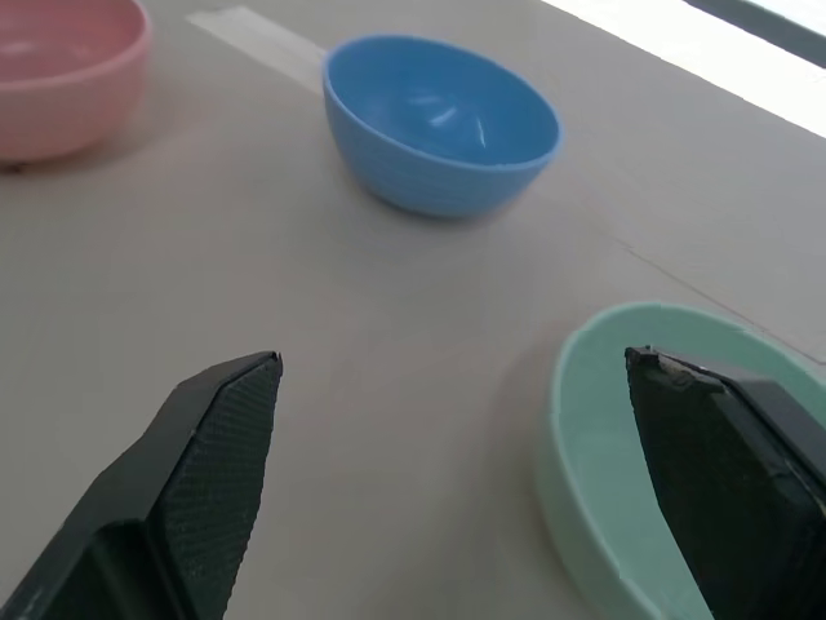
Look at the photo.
Q1. Is the breadth of the small round bright blue bowl at (443, 132) smaller than 83 mm?
A: Yes
B: No
A1. B: No

Q2. what is distance of the small round bright blue bowl at (443, 132) to the camera
A: 152 mm
B: 34 mm
C: 319 mm
D: 72 mm
A2. C: 319 mm

